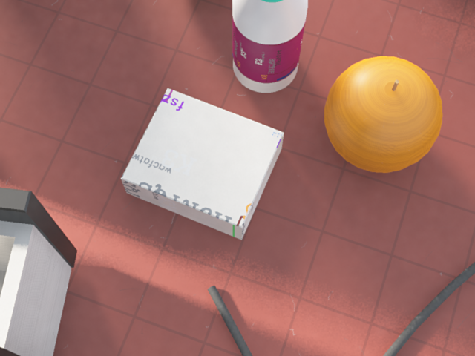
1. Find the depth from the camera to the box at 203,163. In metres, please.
0.482 m
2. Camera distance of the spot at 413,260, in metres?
0.488 m
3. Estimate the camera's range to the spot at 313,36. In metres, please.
0.552 m
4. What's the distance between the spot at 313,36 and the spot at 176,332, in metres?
0.247 m
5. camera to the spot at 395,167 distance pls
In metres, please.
0.473 m
